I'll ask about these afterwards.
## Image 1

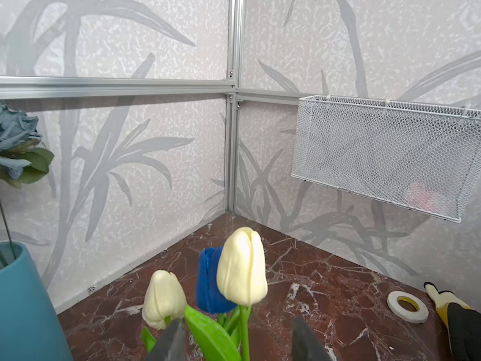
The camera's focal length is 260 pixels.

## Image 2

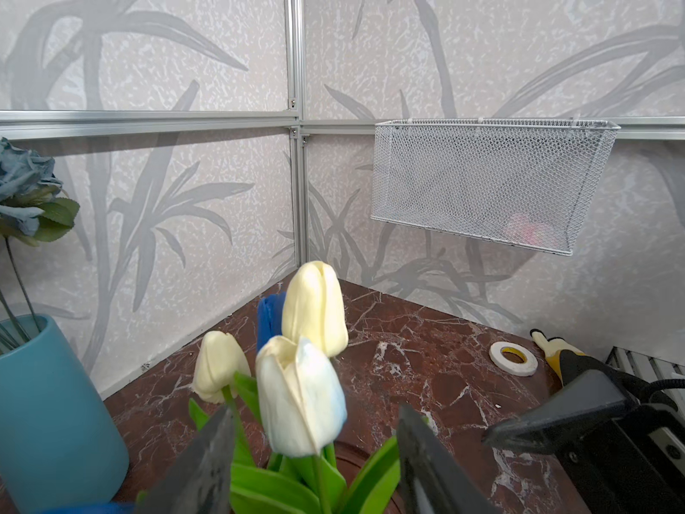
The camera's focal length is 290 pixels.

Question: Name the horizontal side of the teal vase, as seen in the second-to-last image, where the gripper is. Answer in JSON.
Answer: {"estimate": "right"}

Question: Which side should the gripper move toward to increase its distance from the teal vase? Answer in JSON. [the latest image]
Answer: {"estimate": "right"}

